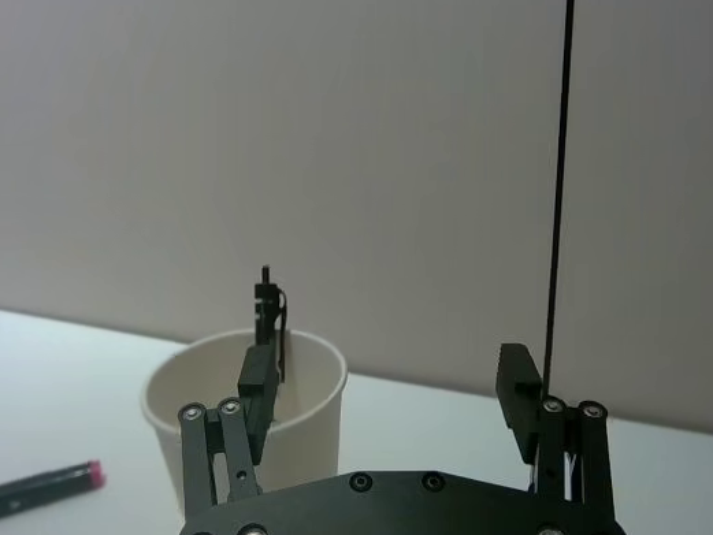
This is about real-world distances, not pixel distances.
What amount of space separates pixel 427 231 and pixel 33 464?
1.018ft

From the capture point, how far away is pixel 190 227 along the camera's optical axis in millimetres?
466

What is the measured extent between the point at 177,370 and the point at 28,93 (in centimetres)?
37.6

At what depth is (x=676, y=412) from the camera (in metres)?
0.367

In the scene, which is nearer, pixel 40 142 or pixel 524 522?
pixel 524 522

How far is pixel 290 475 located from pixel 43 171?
0.439 m

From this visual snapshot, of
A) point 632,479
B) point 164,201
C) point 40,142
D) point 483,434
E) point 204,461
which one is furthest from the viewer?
point 40,142

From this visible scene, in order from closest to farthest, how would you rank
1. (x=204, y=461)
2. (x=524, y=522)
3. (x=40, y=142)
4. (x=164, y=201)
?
(x=524, y=522)
(x=204, y=461)
(x=164, y=201)
(x=40, y=142)

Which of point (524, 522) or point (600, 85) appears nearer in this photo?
point (524, 522)

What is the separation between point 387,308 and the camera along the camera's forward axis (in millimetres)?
421

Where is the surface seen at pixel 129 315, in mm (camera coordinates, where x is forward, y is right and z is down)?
(534, -226, 48)

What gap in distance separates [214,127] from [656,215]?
1.054 feet

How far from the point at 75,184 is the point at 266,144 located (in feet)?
0.704

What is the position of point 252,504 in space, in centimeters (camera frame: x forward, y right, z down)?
(11.2, -2.2, 4.9)

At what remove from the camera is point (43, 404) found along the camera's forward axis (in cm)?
42.4

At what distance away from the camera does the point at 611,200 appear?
0.334m

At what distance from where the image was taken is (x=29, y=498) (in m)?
0.318

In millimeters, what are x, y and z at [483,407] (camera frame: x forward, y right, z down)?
(399, 93, 102)

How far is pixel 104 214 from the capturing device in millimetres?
498

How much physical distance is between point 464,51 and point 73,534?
14.43 inches

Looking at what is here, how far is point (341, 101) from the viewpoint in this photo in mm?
376

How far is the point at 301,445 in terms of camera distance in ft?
0.691

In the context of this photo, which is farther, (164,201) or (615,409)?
(164,201)
